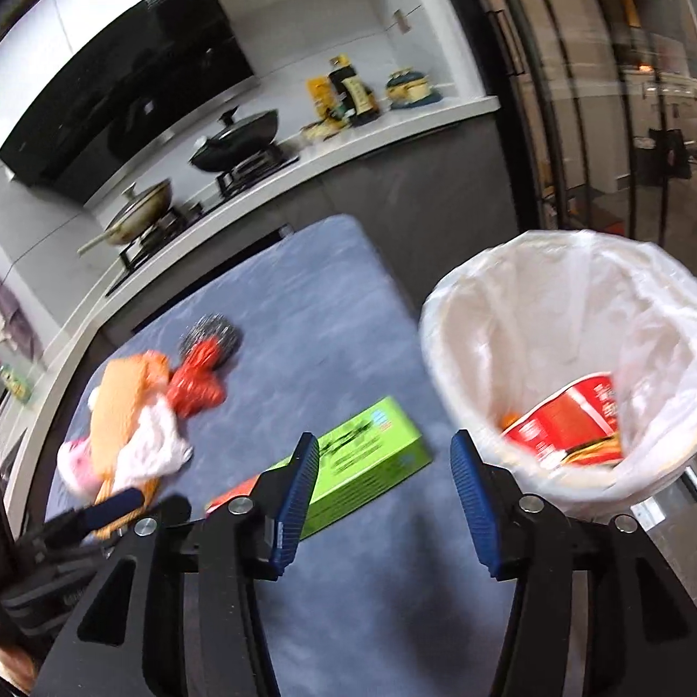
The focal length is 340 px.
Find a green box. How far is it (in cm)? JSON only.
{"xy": [374, 449], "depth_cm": 17.9}
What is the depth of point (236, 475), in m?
0.233
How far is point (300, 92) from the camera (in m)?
0.939
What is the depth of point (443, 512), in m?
0.170
